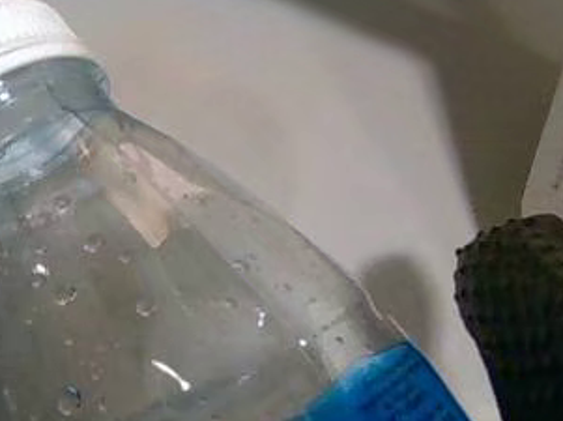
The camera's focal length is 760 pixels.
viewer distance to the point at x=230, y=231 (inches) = 3.7
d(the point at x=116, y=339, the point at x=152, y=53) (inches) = 2.9
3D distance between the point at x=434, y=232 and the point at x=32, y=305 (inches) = 3.1
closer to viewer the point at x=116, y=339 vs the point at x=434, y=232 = point at x=116, y=339
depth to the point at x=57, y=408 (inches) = 3.3
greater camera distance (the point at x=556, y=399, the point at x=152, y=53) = point at x=152, y=53
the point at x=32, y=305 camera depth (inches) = 3.5
